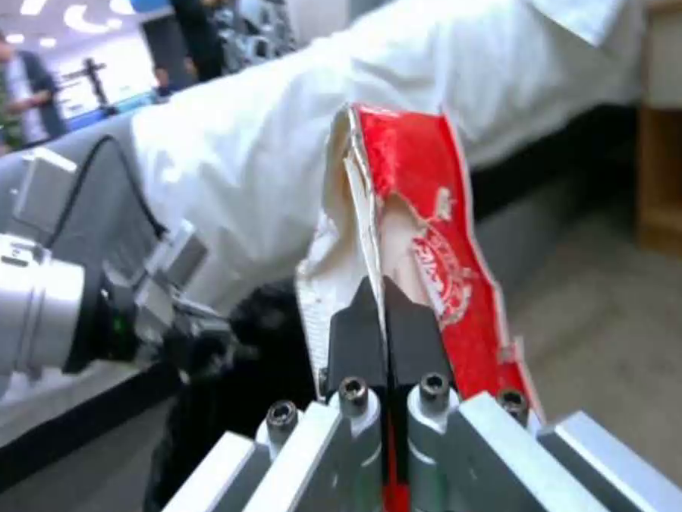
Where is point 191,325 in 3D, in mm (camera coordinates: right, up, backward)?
(-125, -43, -315)

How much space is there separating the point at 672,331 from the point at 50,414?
3.677 feet

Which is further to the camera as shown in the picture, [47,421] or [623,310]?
[623,310]

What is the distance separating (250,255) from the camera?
59.7 centimetres

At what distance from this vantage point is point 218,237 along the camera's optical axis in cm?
57.2

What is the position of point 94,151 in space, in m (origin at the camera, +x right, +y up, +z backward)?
(-0.337, 0.107, -0.516)

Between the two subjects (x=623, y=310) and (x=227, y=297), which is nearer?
(x=227, y=297)

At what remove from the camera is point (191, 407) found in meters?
0.34

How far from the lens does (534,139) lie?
2.453 ft

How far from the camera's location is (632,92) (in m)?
0.77

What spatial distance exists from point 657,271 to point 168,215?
41.33 inches

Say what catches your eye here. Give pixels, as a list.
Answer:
- packet (418, 186)

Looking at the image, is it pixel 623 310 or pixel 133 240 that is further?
pixel 623 310

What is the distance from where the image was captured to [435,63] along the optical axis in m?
0.66

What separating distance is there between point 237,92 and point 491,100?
45.1 cm

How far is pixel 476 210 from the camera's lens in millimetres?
796

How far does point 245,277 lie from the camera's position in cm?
60.8

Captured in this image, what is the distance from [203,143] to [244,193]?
0.08m
